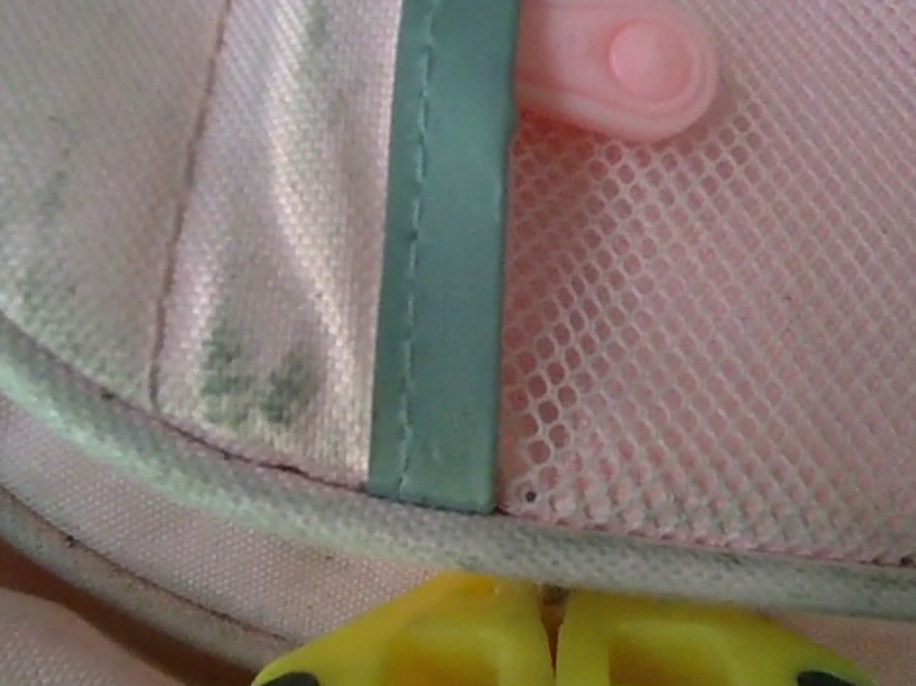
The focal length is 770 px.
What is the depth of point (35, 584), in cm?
9.0
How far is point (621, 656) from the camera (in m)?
0.07
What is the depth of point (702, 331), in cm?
7.6
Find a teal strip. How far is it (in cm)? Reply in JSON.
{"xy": [447, 167], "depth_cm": 7.5}
